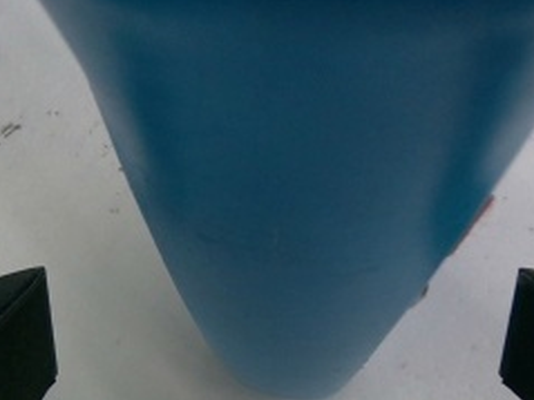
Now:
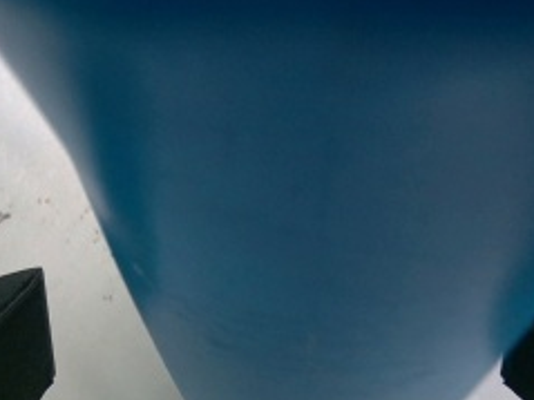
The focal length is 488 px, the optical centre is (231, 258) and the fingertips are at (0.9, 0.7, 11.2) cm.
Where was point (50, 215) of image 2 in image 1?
[59, 128]
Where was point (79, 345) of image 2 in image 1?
[86, 254]
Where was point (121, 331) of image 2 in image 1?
[126, 242]
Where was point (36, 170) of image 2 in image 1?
[46, 82]
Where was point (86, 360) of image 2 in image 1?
[92, 268]
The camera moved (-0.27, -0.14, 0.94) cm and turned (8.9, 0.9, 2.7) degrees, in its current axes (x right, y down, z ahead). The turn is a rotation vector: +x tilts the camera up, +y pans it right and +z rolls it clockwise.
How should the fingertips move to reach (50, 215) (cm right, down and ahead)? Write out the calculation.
Match in image 1: (59, 128)
Lens distortion: small
Corrected for the turn = (59, 128) rotated by (-8.9, -0.9, -2.7) degrees = (51, 214)
Shift in x = 51 - 50 = 1 px, too small to triangulate
Estimated depth ≈ 20.3 cm
Right of the camera = (x - centre x) × depth / focal length = (50 - 231) × 20.3 / 488 = -7.5 cm
Down from the camera = (y - centre y) × depth / focal length = (215 - 258) × 20.3 / 488 = -1.8 cm
From the fingertips = (right, down, depth) - fingertips = (-7.5, -1.8, 20.3) - (0.9, 0.7, 11.2) = (-8.4, -2.5, 9.1) cm
Is that point where the fingertips would close? no
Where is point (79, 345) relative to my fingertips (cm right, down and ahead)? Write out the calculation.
Match in image 1: (86, 254)
Lens distortion: small
Corrected for the turn = (86, 254) rotated by (-8.9, -0.9, -2.7) degrees = (78, 338)
Shift in y = 338 - 345 = -7 px, too small to triangulate
Estimated depth ≈ 17.3 cm
Right of the camera = (x - centre x) × depth / focal length = (79 - 231) × 17.3 / 488 = -5.4 cm
Down from the camera = (y - centre y) × depth / focal length = (345 - 258) × 17.3 / 488 = 3.1 cm
From the fingertips = (right, down, depth) - fingertips = (-5.4, 3.1, 17.3) - (0.9, 0.7, 11.2) = (-6.3, 2.4, 6.1) cm
Is that point where the fingertips would close? no
